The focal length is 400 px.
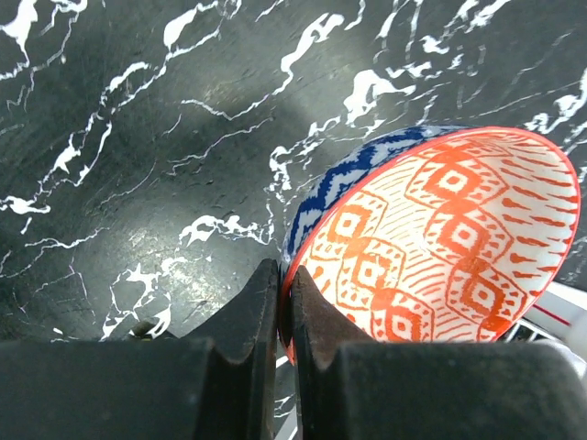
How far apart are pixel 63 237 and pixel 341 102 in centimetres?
20.2

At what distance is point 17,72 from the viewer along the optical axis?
21.2cm

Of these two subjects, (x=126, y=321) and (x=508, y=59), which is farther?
(x=508, y=59)

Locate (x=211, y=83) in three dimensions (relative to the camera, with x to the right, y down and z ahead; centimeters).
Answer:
(-5.1, -8.5, 24.6)

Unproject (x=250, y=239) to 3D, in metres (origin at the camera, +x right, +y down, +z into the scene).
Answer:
(-0.031, 0.014, 0.285)

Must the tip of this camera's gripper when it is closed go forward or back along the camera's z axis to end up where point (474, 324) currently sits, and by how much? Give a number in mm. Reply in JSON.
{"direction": "forward", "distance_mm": 27}

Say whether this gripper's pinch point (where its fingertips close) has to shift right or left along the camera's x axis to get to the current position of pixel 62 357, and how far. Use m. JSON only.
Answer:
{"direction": "left", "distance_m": 0.016}

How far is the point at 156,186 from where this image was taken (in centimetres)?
25.3

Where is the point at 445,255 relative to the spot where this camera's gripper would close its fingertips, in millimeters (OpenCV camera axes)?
(72, -3, 30)

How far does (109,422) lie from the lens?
0.029m

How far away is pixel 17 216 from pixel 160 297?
100 mm

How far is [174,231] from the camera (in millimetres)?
265

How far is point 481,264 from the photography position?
17.5cm

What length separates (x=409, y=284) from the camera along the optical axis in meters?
0.183

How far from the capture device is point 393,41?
0.910 feet

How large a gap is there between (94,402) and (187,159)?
237mm

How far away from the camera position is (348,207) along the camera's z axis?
157 millimetres

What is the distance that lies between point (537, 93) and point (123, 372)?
390mm

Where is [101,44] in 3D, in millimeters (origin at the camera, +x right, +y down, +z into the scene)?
(-108, -99, 222)

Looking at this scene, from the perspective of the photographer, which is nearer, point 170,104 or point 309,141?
point 170,104

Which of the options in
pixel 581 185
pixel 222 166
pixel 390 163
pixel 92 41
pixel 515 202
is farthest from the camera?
pixel 581 185

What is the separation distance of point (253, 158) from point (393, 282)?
133mm

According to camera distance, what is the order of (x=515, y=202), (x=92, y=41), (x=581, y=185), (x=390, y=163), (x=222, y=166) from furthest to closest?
1. (x=581, y=185)
2. (x=222, y=166)
3. (x=92, y=41)
4. (x=515, y=202)
5. (x=390, y=163)

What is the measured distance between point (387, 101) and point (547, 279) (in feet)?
0.567

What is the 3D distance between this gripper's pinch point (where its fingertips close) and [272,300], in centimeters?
4.4

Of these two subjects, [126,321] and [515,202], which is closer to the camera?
[515,202]

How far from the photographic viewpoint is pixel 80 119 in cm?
22.8
